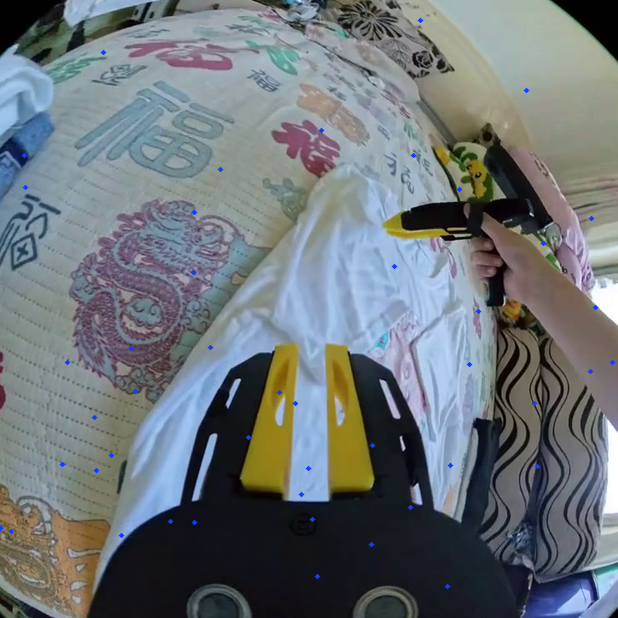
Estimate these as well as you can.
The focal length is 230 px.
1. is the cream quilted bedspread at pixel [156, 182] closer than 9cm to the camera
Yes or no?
No.
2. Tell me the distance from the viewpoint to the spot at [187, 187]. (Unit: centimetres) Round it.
Roughly 17cm.
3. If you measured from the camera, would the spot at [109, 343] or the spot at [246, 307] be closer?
The spot at [109, 343].
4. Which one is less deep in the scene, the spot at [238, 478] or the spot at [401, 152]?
The spot at [238, 478].
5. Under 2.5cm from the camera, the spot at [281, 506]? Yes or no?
No.
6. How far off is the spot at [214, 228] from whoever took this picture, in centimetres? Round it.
Roughly 18cm.
